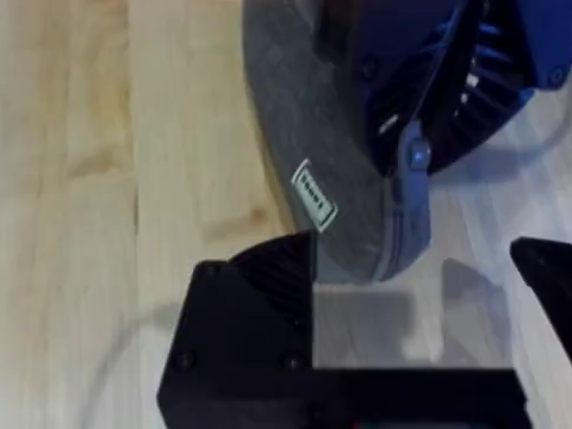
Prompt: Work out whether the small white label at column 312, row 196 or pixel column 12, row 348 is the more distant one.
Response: pixel column 12, row 348

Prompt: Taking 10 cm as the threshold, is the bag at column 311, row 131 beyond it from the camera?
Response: yes

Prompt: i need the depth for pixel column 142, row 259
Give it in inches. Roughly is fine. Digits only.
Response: 12

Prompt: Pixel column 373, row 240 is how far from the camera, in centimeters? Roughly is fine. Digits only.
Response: 21

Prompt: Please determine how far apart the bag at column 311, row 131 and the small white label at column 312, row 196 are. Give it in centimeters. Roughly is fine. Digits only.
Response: 4

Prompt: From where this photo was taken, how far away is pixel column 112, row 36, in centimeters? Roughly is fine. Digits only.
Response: 36

